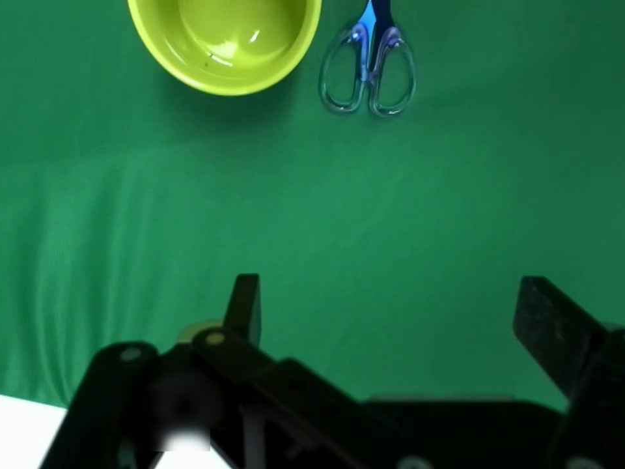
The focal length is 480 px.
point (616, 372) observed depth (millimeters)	97
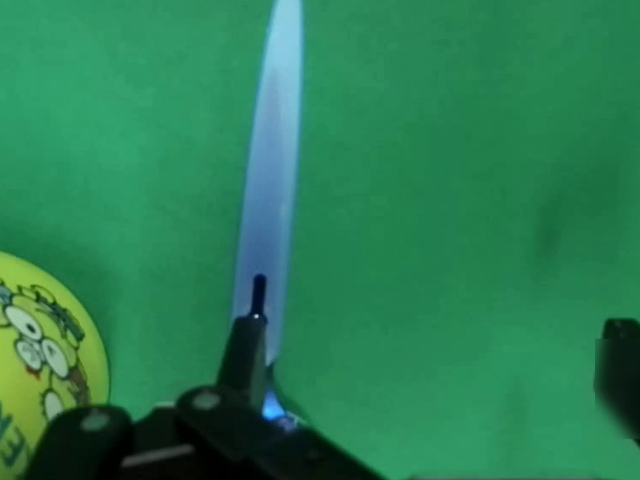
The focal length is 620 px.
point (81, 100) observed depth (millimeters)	184
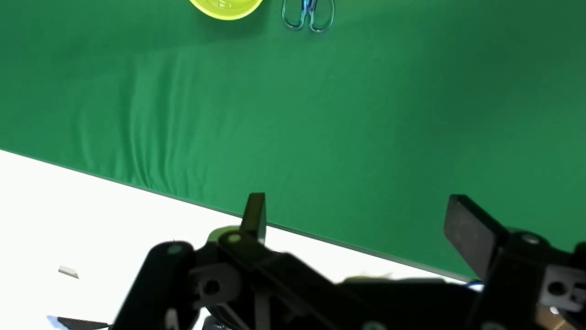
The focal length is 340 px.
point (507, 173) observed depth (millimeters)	523
